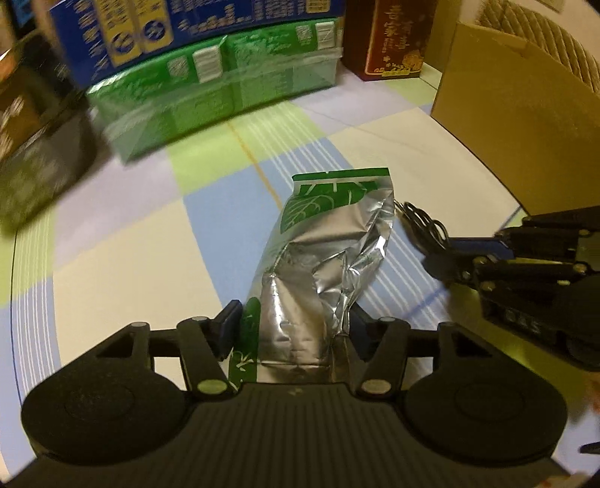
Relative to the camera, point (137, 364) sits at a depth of 6.1 cm.
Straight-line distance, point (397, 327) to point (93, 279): 21.3 cm.
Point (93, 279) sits 17.8 cm from the camera.
